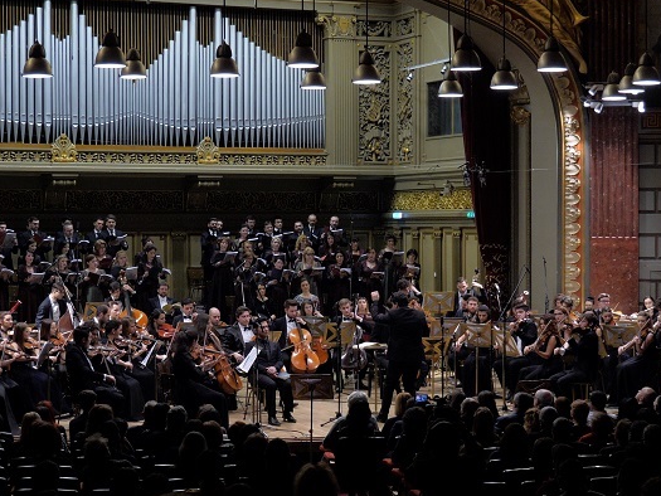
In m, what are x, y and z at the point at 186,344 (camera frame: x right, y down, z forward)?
(-1.60, 1.07, 13.10)

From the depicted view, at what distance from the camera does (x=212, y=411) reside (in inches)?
351

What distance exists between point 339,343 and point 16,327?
148 inches

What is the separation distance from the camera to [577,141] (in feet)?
56.8

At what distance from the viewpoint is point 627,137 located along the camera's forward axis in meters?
17.2

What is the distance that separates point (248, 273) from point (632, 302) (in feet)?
18.9

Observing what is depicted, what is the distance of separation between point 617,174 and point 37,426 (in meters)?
11.2

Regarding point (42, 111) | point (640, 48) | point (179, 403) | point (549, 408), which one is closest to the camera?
point (549, 408)

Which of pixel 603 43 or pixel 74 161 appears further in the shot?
pixel 74 161

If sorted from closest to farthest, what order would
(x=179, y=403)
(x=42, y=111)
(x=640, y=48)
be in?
(x=179, y=403) < (x=640, y=48) < (x=42, y=111)

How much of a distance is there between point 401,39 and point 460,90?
28.1 feet

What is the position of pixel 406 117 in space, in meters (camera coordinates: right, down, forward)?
(1.45, -2.51, 22.76)

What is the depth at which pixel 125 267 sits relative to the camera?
1833 centimetres

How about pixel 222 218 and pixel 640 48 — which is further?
pixel 222 218

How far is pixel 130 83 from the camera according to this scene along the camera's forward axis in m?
21.2

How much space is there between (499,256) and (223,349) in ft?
22.0

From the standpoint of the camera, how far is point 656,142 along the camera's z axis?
17.2 metres

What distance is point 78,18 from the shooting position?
20.9 m

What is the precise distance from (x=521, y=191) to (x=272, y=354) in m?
6.25

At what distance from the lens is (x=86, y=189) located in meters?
21.5

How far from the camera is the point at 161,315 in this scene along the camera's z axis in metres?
14.8

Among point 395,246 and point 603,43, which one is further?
point 395,246

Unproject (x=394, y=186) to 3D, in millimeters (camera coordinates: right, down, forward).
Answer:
(1265, -1205, 23319)
